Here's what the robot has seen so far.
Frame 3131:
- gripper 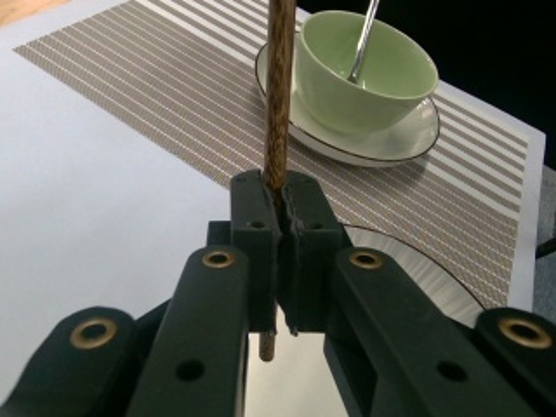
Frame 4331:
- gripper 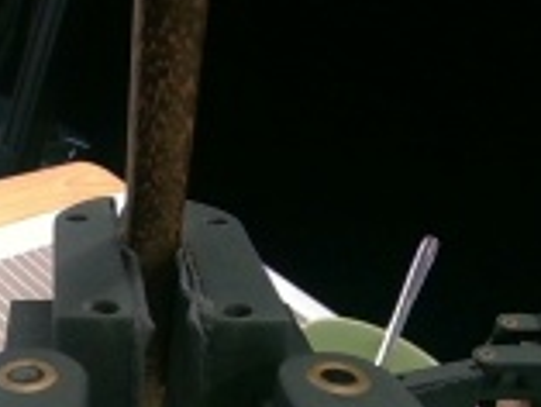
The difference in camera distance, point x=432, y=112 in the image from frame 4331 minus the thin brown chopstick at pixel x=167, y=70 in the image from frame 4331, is 134 cm.
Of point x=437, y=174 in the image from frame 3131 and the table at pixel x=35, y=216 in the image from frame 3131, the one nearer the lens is the table at pixel x=35, y=216 in the image from frame 3131.
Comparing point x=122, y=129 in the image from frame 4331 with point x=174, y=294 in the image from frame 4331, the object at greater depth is point x=122, y=129 in the image from frame 4331.
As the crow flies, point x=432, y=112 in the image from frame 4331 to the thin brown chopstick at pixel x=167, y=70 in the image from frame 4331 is 137 cm.
